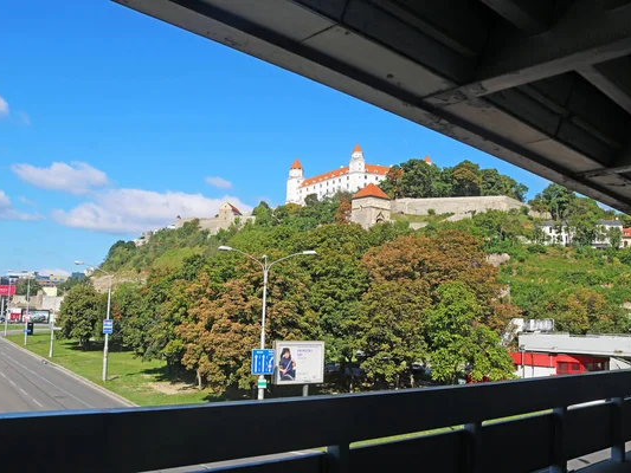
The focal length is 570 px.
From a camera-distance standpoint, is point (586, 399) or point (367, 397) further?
point (586, 399)

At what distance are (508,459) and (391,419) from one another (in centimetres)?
133

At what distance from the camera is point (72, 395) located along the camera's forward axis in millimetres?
31935

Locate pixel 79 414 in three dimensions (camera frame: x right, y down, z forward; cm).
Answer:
(-79, 60, 192)

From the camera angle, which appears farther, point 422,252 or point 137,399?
point 422,252

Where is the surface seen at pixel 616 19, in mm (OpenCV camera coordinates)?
(2086, -1506, 3895)

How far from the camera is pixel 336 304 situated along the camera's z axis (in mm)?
37699

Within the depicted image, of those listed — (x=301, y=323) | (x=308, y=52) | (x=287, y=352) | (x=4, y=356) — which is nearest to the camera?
(x=308, y=52)

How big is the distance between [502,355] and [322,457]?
3205 cm

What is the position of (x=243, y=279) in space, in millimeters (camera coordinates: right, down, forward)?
(-4087, 2450, 32203)

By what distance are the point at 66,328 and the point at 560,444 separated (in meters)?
73.6

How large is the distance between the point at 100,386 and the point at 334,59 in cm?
3747

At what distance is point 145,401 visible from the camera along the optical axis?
3180cm

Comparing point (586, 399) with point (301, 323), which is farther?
point (301, 323)

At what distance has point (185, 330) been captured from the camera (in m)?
33.7

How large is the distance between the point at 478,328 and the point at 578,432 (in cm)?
2993

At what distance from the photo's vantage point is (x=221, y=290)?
33.3 meters

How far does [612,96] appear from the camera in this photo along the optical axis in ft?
17.8

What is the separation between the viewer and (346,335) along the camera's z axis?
35689mm

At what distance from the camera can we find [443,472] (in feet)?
10.8

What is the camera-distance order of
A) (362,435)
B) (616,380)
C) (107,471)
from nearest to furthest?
1. (107,471)
2. (362,435)
3. (616,380)

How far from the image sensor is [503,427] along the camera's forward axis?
12.4 feet

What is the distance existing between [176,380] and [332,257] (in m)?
14.6
